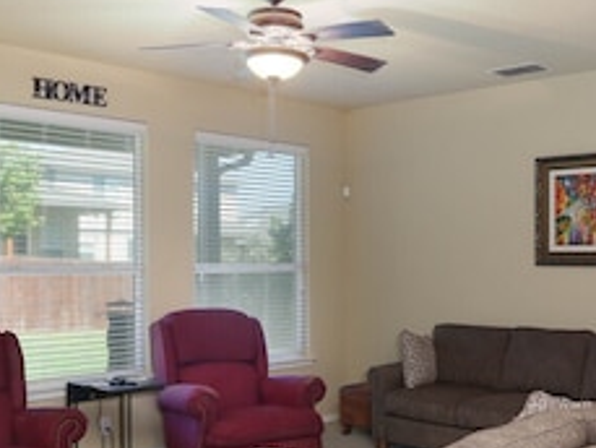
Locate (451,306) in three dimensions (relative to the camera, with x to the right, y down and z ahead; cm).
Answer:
(119, 64, 642)

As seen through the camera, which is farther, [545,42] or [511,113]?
[511,113]

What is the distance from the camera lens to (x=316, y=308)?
6939 mm

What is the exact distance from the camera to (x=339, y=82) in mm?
6109

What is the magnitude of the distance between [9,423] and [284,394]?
67.4 inches

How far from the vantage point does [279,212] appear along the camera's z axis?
6780 millimetres

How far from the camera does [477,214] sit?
6305 mm

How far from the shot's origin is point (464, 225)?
638 centimetres

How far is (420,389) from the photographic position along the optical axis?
577 centimetres

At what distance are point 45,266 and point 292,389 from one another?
1.72 meters

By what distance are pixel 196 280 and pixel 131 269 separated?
1.79ft

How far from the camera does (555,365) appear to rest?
17.8ft

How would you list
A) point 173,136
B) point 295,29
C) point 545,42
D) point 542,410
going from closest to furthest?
point 542,410 → point 295,29 → point 545,42 → point 173,136

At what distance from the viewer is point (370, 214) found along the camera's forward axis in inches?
278

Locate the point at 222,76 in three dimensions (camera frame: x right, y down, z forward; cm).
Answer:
(-50, -100, 598)

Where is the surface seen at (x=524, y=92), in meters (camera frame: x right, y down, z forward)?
(1.63, -0.93, 6.04)

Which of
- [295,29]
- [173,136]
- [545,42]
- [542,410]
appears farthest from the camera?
[173,136]

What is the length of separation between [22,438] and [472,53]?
3.36 metres

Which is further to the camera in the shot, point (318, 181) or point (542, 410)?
point (318, 181)

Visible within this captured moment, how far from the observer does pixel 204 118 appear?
6.17 meters

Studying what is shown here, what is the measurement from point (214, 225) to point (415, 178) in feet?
5.36

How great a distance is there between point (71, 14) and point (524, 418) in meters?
3.10

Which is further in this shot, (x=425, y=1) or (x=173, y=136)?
(x=173, y=136)
